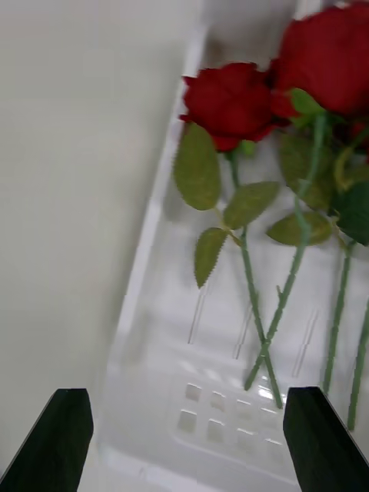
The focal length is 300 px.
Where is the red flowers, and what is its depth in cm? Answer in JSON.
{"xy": [238, 104], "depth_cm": 21.8}
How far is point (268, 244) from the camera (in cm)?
28.6
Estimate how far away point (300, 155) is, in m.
0.257
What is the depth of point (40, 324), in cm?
34.1
